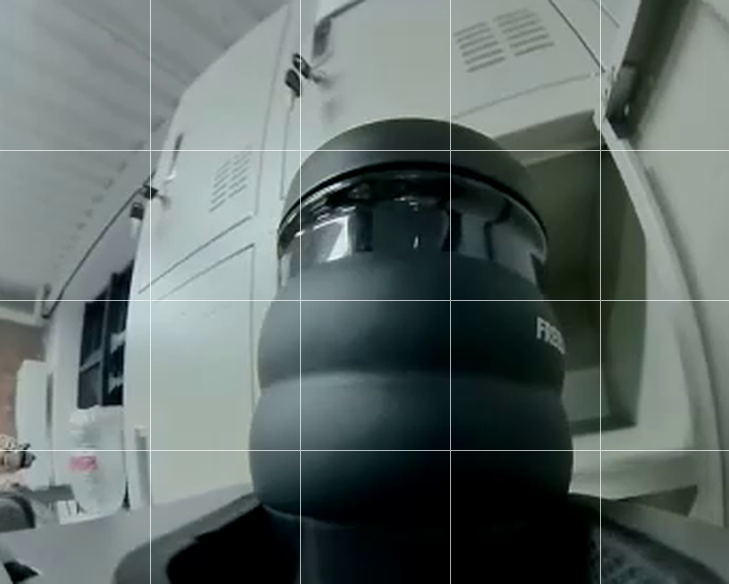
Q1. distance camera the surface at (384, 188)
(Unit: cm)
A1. 9.5 cm

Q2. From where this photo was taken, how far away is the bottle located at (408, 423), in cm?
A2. 6.8 cm

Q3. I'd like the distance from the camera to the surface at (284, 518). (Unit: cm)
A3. 7.7 cm

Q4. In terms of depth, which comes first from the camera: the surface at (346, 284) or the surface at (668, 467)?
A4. the surface at (346, 284)

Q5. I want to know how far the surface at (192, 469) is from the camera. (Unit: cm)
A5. 26.7 cm

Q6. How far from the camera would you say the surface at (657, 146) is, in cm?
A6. 12.2 cm

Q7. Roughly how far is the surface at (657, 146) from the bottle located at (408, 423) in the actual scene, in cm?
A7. 18.5 cm

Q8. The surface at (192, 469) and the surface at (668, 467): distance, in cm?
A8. 38.4 cm

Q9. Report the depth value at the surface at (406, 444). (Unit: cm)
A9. 6.6 cm

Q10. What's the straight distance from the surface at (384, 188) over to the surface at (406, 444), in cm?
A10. 7.1 cm

